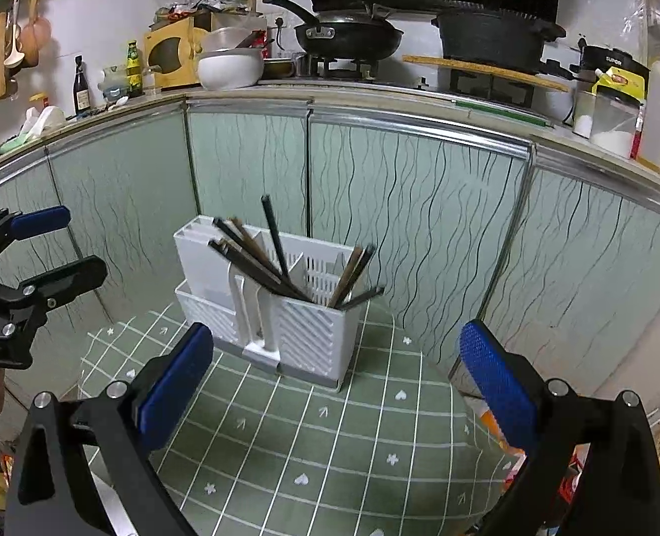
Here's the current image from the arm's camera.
1. Which has more distance from the camera: pixel (x=224, y=91) or pixel (x=309, y=499)?
pixel (x=224, y=91)
2. What distance separates pixel (x=158, y=60) from the camera, in cm? Just the number.
88.7
3. Which of these is closer to the viewer: pixel (x=174, y=21) or pixel (x=147, y=106)?
pixel (x=147, y=106)
4. Can you tell how far pixel (x=177, y=333) is from the camera, in cm? Just the number.
45.3
5. Using depth, how far is pixel (x=288, y=182) from pixel (x=309, y=499), in cm? Just the number.
63.5
6. Could you tell me how far apart pixel (x=147, y=106) and pixel (x=174, y=21) really are, in cm? Just the number.
55.0
